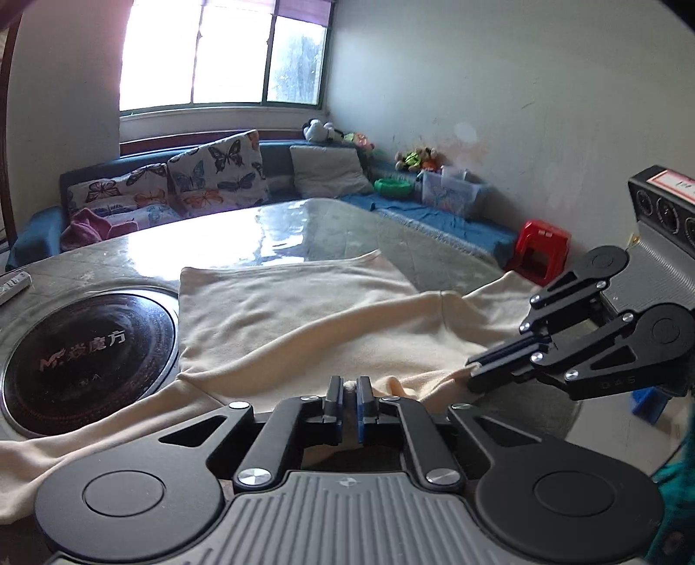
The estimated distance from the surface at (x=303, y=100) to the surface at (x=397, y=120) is 1.08 meters.
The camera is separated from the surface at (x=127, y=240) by 0.48 meters.
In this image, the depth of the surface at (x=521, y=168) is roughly 1.76 meters.
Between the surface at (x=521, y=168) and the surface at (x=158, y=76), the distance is 2.79 meters.
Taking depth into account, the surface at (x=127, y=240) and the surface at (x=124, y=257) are 0.09 meters apart.
